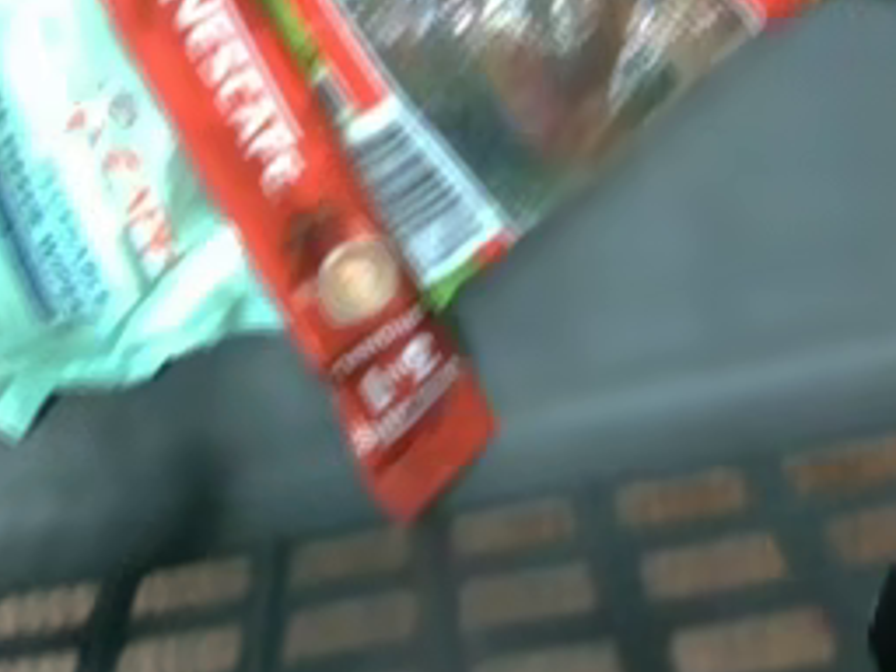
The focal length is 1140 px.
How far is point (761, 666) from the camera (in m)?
0.194
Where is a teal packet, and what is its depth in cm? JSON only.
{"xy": [75, 239], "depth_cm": 23.1}
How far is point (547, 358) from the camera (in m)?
0.259
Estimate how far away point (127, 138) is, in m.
0.226
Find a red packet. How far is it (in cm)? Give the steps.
Pixel: (236, 96)
Endpoints: (215, 197), (334, 130)
Size in pixels = √((334 - 215)² + (197 - 130)²) = 137 px
Real size ≈ 2.7 cm
Distance from the camera = focal length × real size / size in pixels = 1140 × 2.7 / 137 = 22.5 cm
